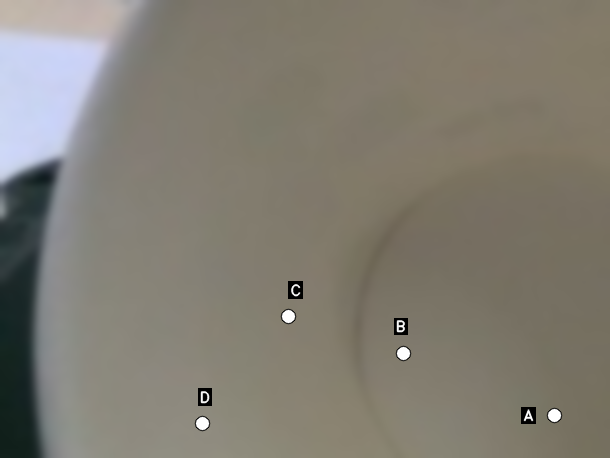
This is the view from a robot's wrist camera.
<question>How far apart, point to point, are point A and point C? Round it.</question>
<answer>The distance is about 1 inch.</answer>
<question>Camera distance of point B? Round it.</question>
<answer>Depth: 4 inches.</answer>
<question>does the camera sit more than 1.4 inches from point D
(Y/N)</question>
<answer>Y</answer>
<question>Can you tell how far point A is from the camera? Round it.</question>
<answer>I'd say 3 inches.</answer>
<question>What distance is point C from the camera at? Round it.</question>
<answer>The depth is 3 inches.</answer>
